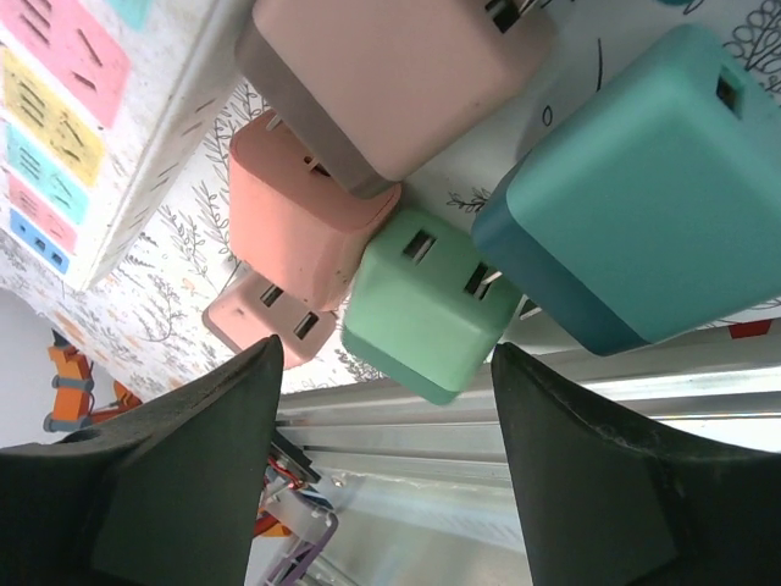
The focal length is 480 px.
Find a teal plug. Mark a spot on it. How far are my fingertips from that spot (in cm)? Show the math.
Where the fingertips would meet: at (387, 353), depth: about 14.9 cm
Teal plug: at (424, 320), depth: about 12.4 cm
Forward = object depth - fingertip depth = 12.4 - 14.9 = -2.5 cm
Right of the fingertips: about 1.0 cm
Down from the fingertips: about -1.2 cm
Total distance = sqrt(forward^2 + right^2 + down^2) = sqrt((-2.5)^2 + 1.0^2 + (-1.2)^2) = 2.9 cm
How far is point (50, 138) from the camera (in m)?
0.15
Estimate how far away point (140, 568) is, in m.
0.07
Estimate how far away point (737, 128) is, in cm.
6.4
